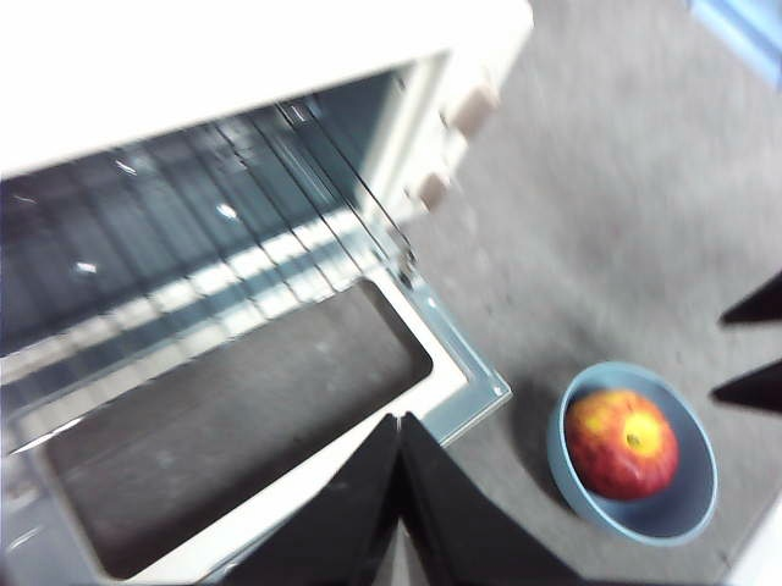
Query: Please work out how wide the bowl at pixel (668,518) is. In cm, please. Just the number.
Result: 12
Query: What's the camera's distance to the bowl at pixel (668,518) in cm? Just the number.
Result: 39
